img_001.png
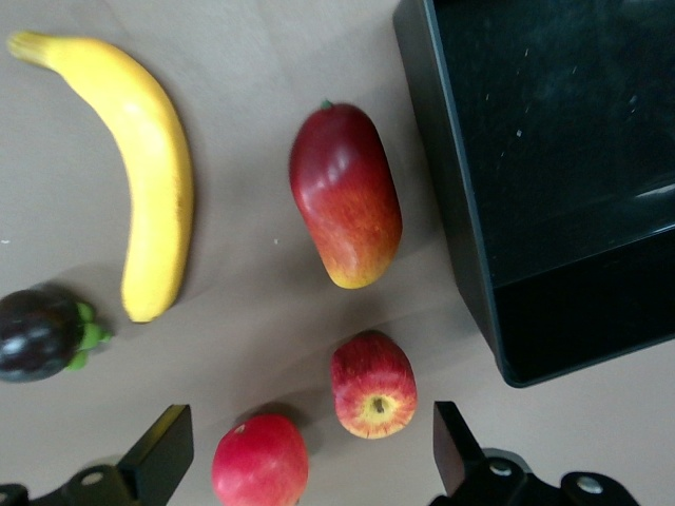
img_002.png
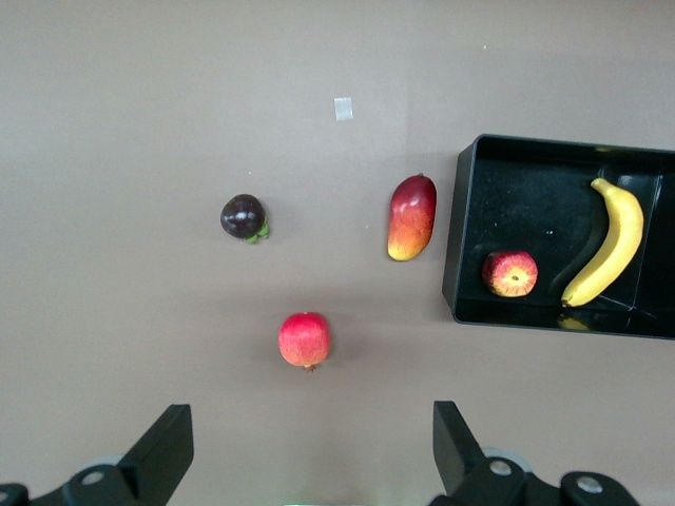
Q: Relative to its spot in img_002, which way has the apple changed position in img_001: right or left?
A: left
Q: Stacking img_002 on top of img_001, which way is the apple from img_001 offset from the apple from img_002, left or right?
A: left
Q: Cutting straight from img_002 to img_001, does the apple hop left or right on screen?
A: left
